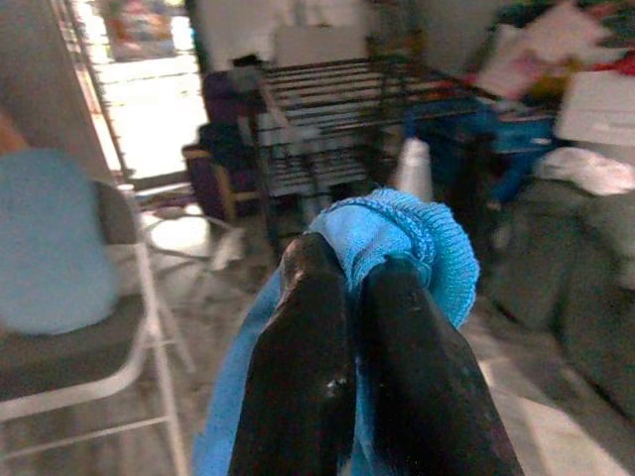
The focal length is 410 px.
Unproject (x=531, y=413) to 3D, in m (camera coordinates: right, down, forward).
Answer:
(0.582, 0.486, 1.103)

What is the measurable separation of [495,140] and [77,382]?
1056 mm

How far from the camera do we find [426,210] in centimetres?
8.9

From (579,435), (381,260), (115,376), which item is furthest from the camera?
(579,435)

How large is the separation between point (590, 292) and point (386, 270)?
1.204 m

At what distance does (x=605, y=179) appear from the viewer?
1.013 m

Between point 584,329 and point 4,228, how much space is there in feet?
4.838

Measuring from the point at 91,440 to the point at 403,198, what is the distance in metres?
1.355

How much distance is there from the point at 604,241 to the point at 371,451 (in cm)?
113.9

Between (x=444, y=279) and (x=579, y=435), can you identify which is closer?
(x=444, y=279)

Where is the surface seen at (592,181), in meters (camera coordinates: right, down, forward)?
(0.704, -0.143, 1.033)

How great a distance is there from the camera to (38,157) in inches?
36.90

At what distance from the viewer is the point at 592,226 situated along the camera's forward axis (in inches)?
39.57

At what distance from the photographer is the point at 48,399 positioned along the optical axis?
0.804m

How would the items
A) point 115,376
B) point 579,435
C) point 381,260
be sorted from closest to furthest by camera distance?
point 381,260
point 115,376
point 579,435

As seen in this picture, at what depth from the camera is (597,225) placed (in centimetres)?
98.9

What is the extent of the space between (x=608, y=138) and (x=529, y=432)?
0.812 metres

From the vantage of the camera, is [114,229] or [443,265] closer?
[443,265]

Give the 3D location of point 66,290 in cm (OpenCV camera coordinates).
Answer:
(-59.1, 12.4, 93.5)

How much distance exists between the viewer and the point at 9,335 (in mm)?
965

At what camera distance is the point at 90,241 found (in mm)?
946

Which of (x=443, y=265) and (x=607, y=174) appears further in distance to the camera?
(x=607, y=174)

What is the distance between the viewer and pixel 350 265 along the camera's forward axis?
7.8 centimetres
